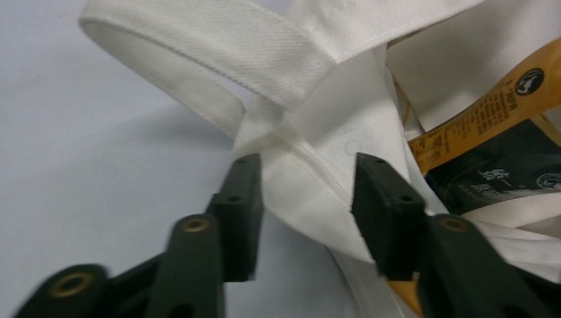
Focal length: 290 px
**How far does the spot at 345,282 lie from the point of view of this shot? (in cm) Format: JSON**
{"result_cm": 17.8}

**Report the depth value at the spot at 208,126. (in cm) Format: JSON**
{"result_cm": 19.5}

**From the camera, how far is the bag near 318,192? (in cm) Format: JSON**
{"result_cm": 12.7}

**how much further back is the spot at 224,121 compared to the spot at 277,212
(in cm) Format: JSON**
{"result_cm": 5.3}

**At what distance from the camera does the spot at 106,21 appear? (in cm) Format: JSON**
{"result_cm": 8.4}

